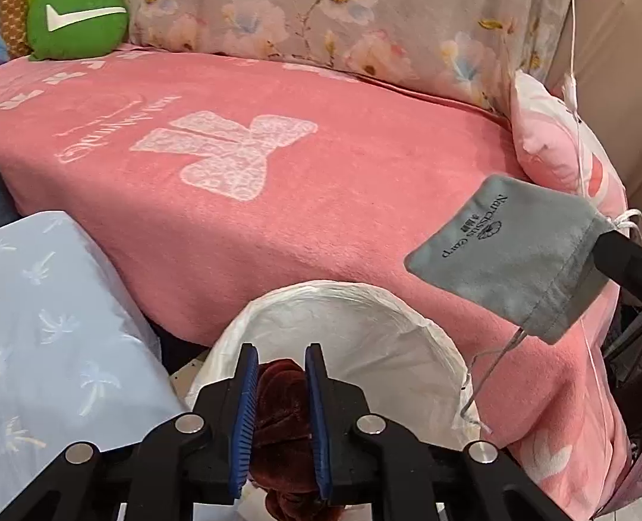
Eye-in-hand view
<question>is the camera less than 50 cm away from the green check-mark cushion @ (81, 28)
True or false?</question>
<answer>False</answer>
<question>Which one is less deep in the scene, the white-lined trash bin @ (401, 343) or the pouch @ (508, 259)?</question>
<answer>The pouch</answer>
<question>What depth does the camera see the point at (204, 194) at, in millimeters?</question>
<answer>404 mm</answer>
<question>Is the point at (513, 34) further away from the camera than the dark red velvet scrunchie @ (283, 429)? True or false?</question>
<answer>True</answer>
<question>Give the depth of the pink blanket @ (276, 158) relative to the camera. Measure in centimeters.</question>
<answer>49.4 cm</answer>
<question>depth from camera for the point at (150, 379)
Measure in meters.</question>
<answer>0.275 m</answer>
